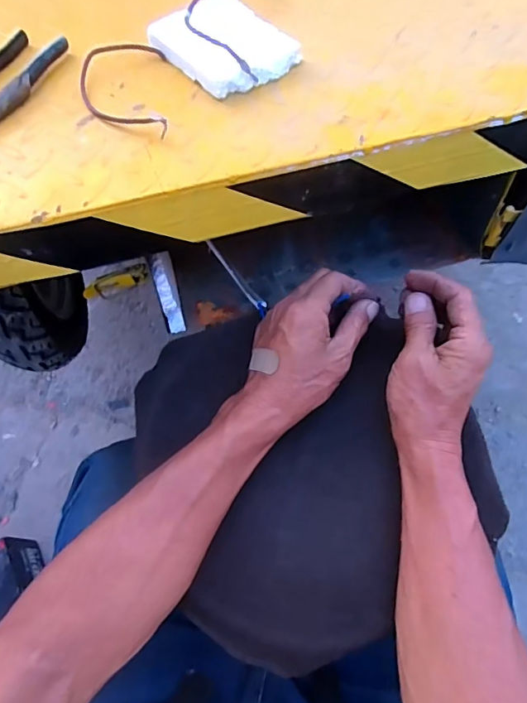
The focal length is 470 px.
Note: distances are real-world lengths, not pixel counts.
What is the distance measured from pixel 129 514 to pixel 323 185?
0.278m

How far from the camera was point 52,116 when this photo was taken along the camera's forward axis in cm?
36.8

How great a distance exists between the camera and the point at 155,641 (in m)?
0.456

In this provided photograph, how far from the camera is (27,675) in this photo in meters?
0.275

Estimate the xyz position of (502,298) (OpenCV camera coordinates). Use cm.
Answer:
(47.3, -10.3, 92.4)

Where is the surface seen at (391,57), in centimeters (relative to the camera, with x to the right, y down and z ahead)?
(10.2, -23.1, 38.5)

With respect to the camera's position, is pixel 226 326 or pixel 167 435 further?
pixel 226 326

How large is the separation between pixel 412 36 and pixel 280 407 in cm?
32.2

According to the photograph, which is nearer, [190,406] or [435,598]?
[435,598]

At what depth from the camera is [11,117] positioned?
36.7 cm

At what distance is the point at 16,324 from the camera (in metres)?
0.548

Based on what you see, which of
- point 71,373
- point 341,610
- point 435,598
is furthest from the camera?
point 71,373

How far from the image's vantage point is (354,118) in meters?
0.345

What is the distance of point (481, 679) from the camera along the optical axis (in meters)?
0.282

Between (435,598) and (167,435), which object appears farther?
(167,435)

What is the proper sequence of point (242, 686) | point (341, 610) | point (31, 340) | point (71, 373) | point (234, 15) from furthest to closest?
1. point (71, 373)
2. point (31, 340)
3. point (242, 686)
4. point (234, 15)
5. point (341, 610)

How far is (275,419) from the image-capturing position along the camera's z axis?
0.362 m

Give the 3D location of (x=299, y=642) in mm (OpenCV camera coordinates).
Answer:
(27, 225, 345)

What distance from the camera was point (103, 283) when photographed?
1.405 ft

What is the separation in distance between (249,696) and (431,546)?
28.1cm

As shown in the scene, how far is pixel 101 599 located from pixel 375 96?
1.335 feet

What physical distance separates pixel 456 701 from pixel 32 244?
1.356 feet

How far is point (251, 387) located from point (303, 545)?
13.7 centimetres
